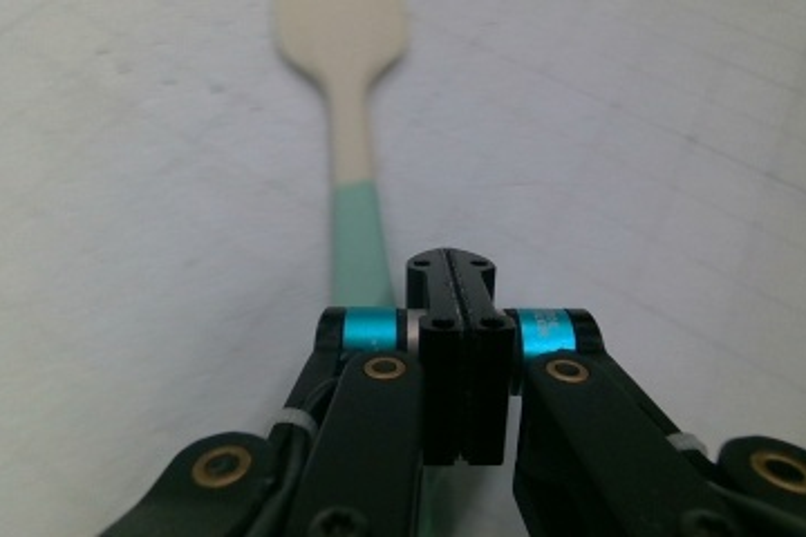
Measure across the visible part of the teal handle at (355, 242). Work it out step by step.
True size ≈ 1.2 cm
Endpoints: (334, 242), (383, 242)
Size in the image = 383 - 334 = 49 px
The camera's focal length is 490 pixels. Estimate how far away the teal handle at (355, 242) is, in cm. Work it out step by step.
Depth = focal length · true size / size in the image = 490 · 1.2 / 49 = 12.0 cm
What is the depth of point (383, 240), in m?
0.123
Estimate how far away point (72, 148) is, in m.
0.132
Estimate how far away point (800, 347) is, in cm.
11.6
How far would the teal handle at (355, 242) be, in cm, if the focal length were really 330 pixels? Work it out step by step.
Depth = focal length · true size / size in the image = 330 · 1.2 / 49 = 8.1 cm
